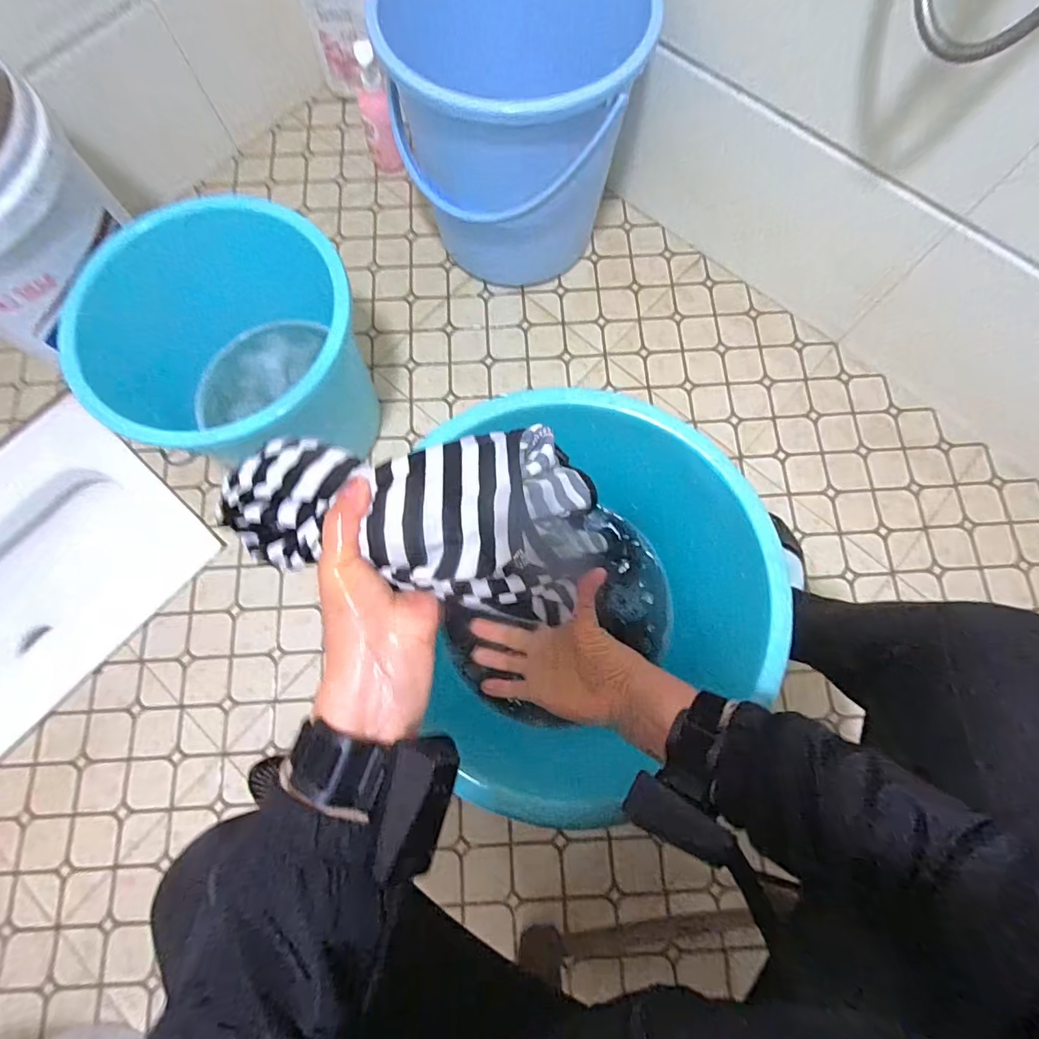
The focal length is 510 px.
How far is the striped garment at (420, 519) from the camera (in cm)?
34.9
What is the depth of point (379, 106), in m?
0.904
